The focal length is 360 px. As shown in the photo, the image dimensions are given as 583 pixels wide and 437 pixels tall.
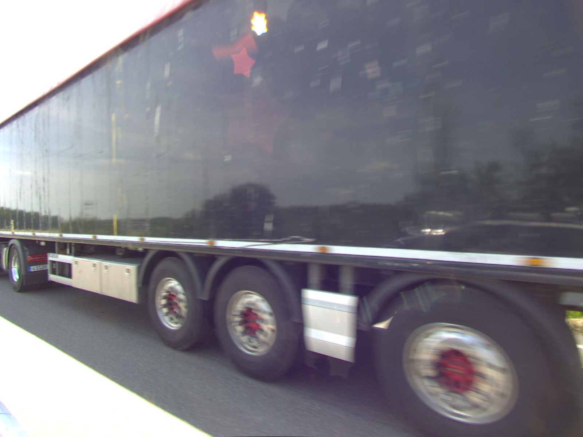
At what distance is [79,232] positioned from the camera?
17.6ft

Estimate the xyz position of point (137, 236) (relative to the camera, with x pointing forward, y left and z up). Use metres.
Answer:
(4.43, 1.92, -0.22)

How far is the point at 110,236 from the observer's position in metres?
4.89

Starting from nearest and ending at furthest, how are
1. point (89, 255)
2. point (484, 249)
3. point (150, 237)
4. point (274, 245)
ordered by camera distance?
point (484, 249) → point (274, 245) → point (150, 237) → point (89, 255)

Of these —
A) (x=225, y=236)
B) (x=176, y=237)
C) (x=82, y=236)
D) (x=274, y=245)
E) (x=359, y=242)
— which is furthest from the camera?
(x=82, y=236)

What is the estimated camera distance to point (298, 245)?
9.50 feet

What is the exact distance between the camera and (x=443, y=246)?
223 centimetres

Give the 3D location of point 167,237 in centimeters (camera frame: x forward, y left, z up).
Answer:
(391, 135, -20)

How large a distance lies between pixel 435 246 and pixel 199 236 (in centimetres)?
227

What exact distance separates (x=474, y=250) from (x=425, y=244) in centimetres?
27

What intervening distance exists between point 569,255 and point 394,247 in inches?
34.9

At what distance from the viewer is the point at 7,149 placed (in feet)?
28.0

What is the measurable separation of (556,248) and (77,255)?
6.84 meters

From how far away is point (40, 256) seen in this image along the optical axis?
21.8 ft

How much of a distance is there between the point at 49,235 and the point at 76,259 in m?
0.63

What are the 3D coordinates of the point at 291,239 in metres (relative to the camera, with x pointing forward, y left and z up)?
(2.96, 0.00, -0.17)

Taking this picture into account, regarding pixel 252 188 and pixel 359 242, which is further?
pixel 252 188

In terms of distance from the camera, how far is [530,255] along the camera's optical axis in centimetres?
203

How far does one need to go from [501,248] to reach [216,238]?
236 cm

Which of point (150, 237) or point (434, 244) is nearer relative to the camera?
point (434, 244)

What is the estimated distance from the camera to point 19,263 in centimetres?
808

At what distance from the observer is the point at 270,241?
122 inches

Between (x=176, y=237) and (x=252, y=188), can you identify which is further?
(x=176, y=237)
